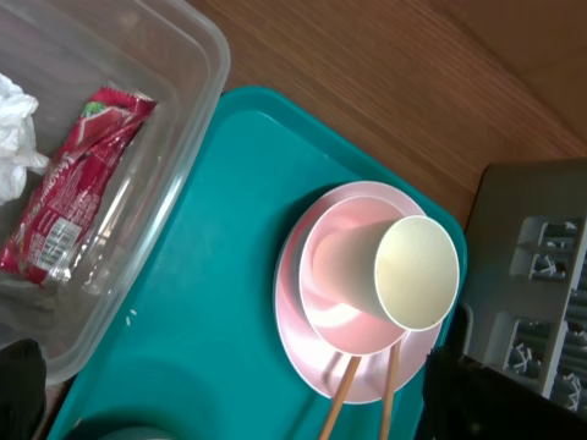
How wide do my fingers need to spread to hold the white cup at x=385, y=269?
The true width of the white cup at x=385, y=269 is 67 millimetres.

